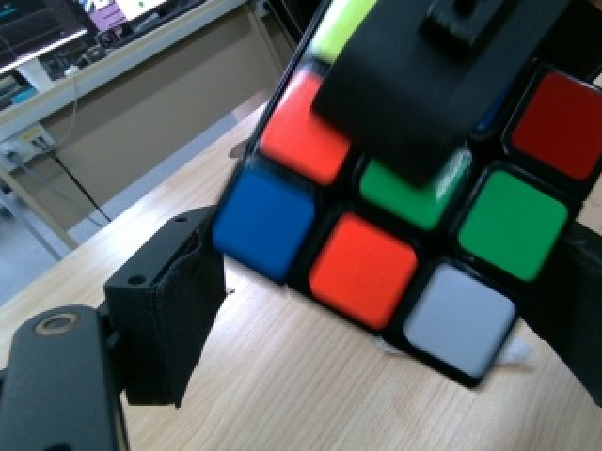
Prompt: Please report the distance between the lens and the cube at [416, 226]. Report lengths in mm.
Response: Roughly 76 millimeters

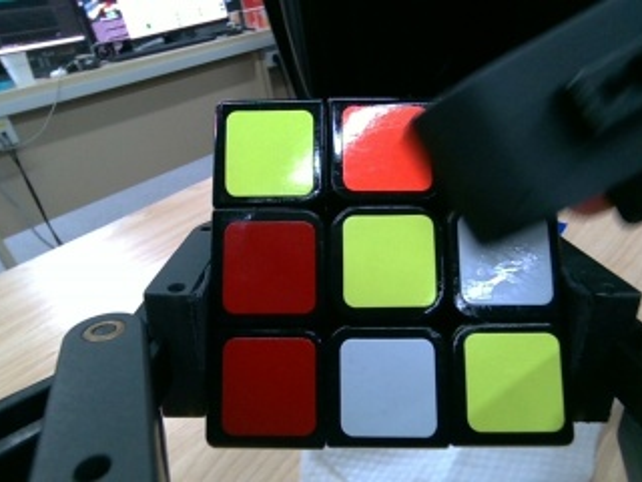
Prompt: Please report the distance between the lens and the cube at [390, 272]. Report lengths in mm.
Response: Roughly 75 millimeters

